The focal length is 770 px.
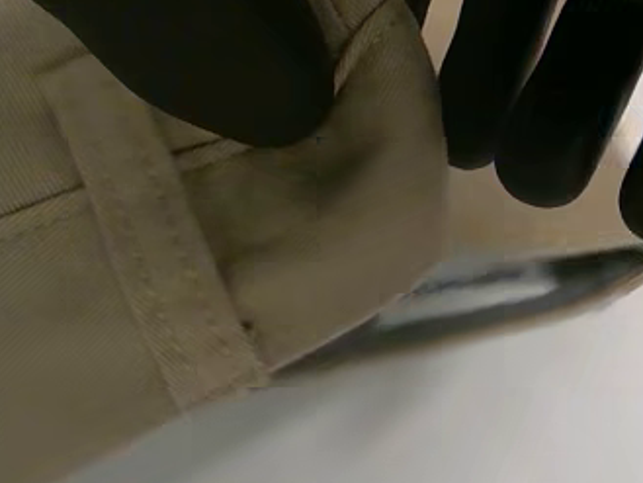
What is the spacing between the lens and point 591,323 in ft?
0.854

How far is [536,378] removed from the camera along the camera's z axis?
0.792 feet

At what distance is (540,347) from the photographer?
0.808 feet

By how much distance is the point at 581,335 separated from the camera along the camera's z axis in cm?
25.6

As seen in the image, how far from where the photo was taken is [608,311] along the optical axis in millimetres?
266

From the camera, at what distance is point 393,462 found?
0.214 m

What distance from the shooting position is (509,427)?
232mm
